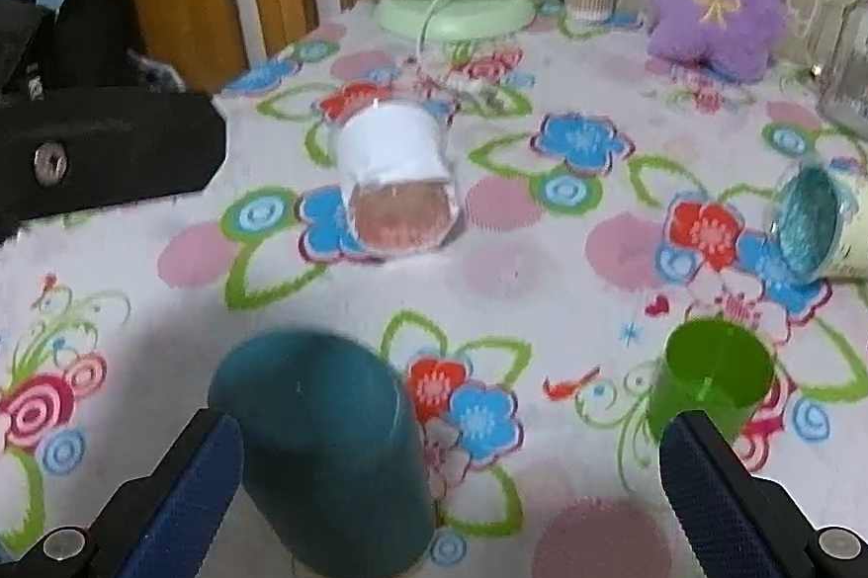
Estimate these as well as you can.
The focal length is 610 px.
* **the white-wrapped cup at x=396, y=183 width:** 2.4 inches
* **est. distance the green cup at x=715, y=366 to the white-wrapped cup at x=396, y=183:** 7.4 inches
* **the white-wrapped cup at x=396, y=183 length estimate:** 3.6 inches
